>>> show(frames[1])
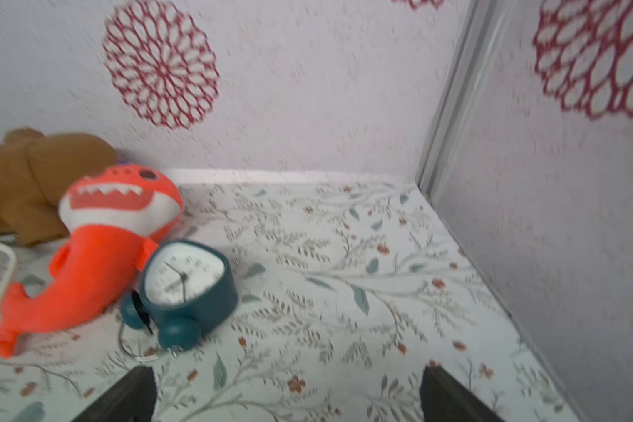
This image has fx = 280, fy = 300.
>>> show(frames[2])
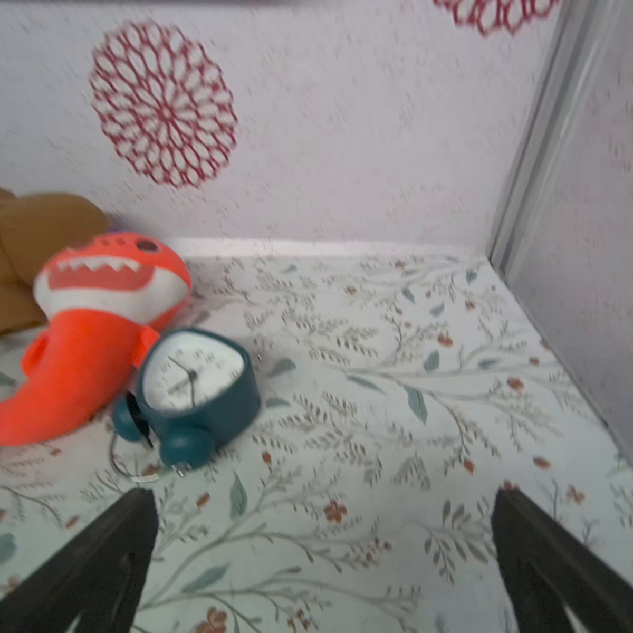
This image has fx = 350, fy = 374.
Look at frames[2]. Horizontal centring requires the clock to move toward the right.
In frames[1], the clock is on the left.
